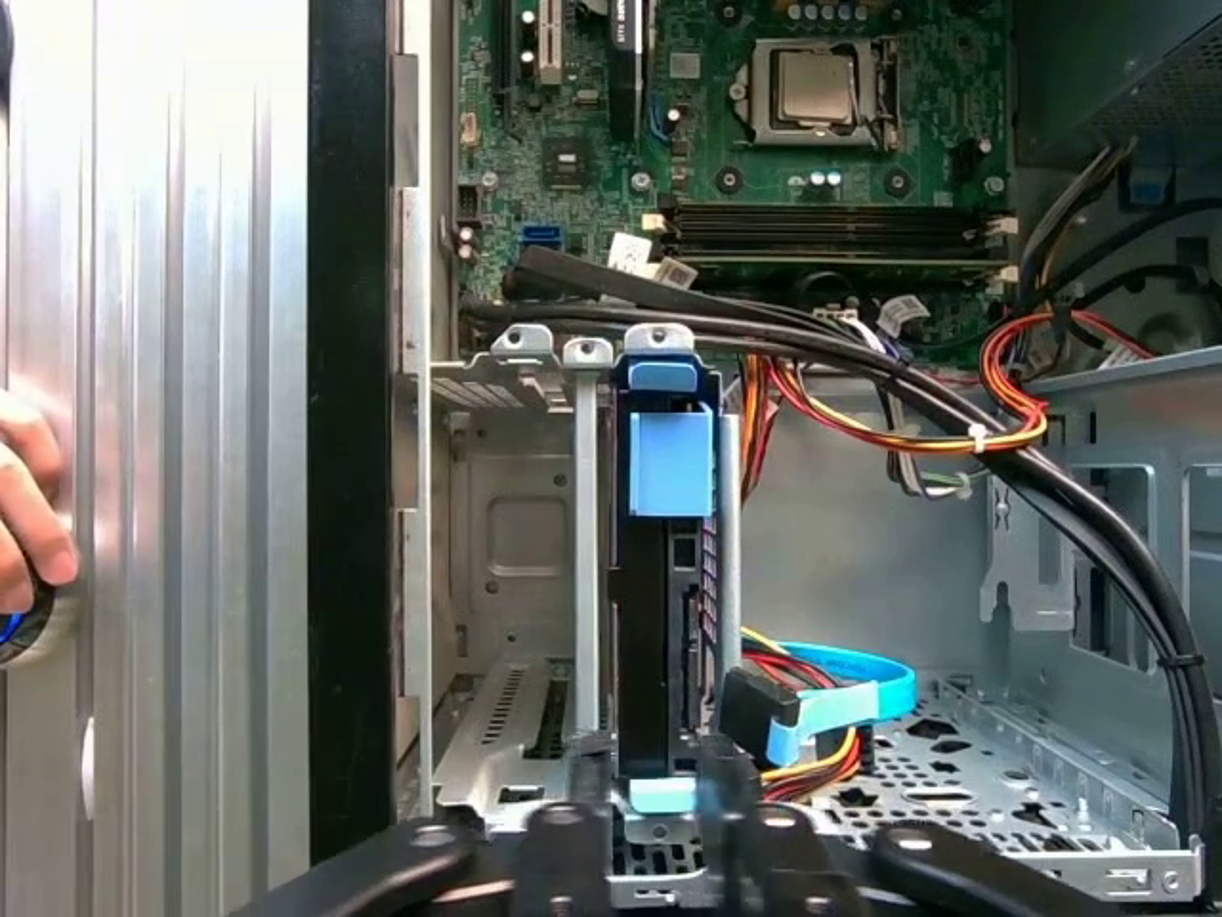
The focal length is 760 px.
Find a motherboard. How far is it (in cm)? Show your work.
Pixel: (787, 144)
Endpoints: (459, 170), (1009, 170)
Size in the image = 1009 - 459 = 550 px
True size ≈ 24.3 cm
Distance = focal length × true size / size in the image = 760 × 24.3 / 550 = 33.6 cm
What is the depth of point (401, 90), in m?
0.18
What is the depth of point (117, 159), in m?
0.34
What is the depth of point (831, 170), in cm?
33.0
